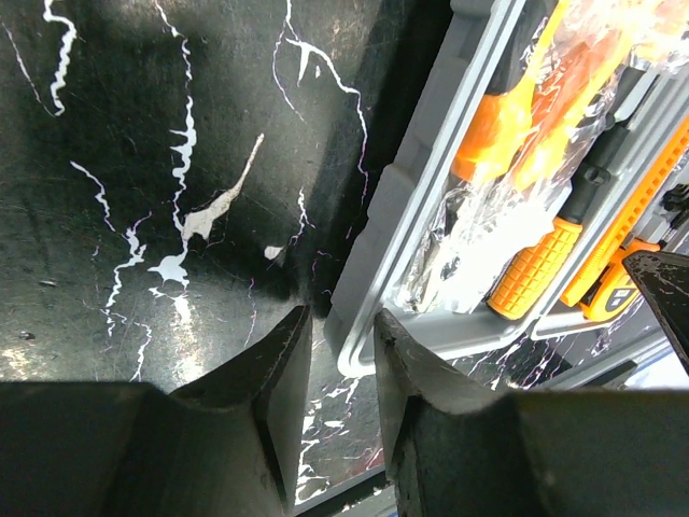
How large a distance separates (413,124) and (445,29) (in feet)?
0.091

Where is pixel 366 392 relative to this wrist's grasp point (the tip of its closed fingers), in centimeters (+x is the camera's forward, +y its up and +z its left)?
(7.2, -4.9, -1.3)

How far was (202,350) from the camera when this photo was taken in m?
0.145

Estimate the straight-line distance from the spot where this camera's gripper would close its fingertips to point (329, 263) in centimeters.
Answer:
2.0

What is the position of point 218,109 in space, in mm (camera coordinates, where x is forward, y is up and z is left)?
(101, 37, 31)

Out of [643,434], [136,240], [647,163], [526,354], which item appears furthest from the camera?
[526,354]

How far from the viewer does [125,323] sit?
123 millimetres

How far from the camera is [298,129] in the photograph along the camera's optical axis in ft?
0.379

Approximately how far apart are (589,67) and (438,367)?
102mm

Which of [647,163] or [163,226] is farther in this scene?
[647,163]

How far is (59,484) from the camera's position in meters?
0.029

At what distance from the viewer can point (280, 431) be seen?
0.260 feet

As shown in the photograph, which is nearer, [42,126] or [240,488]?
[240,488]

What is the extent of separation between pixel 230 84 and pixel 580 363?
1.401 ft

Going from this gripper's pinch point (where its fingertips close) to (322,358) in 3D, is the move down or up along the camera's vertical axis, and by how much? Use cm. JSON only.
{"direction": "down", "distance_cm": 2.2}

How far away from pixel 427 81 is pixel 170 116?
0.071 meters

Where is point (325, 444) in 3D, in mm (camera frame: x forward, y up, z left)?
(232, -101, 11)

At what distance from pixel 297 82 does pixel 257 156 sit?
0.022 meters

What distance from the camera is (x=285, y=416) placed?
0.281 ft

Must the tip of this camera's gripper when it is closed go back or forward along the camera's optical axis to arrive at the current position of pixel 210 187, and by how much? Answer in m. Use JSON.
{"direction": "back", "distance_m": 0.037}

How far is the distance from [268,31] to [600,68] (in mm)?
99

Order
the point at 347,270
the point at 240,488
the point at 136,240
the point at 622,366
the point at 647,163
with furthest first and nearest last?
1. the point at 622,366
2. the point at 647,163
3. the point at 347,270
4. the point at 136,240
5. the point at 240,488

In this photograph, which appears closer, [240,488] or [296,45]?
[240,488]

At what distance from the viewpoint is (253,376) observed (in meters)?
0.084

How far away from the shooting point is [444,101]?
0.109m

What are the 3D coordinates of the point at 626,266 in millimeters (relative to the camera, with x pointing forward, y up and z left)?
(228, -2, -153)

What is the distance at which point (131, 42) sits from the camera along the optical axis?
8.5 cm
